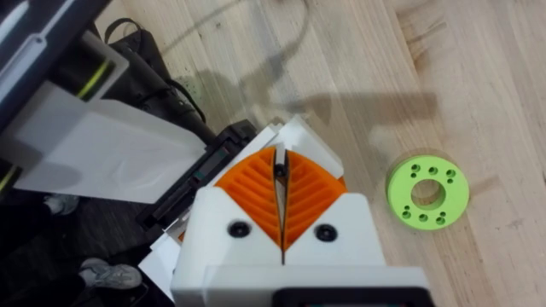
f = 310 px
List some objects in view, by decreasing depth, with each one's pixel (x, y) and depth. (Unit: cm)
white sneaker: [95, 272]; 158.2 cm
green plastic ring: [452, 200]; 36.4 cm

